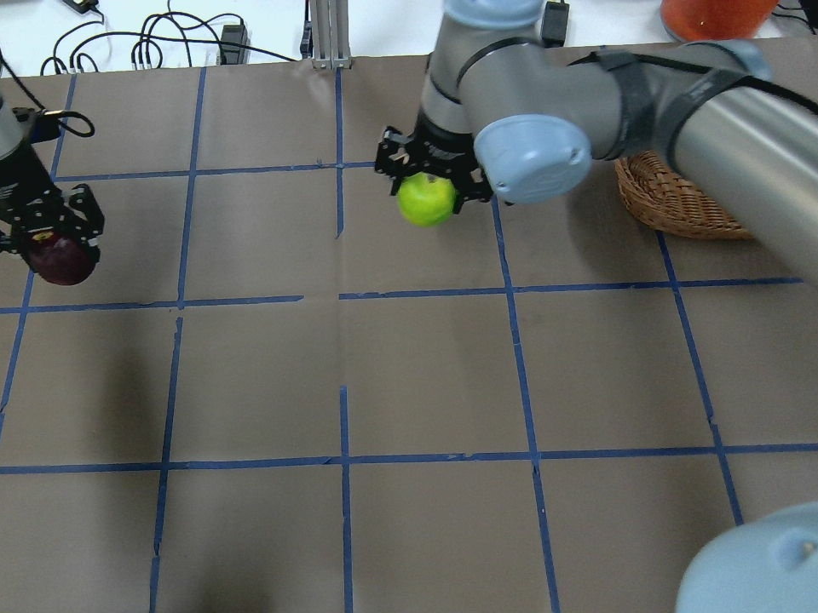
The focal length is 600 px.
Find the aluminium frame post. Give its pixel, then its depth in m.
(330, 19), 0.974 m
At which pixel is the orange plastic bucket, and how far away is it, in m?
(705, 20), 1.094 m
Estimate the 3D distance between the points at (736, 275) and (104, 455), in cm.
92.9
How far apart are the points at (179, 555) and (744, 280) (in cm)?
87.2
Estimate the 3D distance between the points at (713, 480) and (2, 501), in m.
0.92
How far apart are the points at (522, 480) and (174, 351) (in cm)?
50.9
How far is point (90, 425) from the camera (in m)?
0.83
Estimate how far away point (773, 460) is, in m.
0.76
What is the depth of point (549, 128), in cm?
42.5
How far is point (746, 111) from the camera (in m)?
0.38
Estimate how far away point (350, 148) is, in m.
0.99
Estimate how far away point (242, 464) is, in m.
0.79
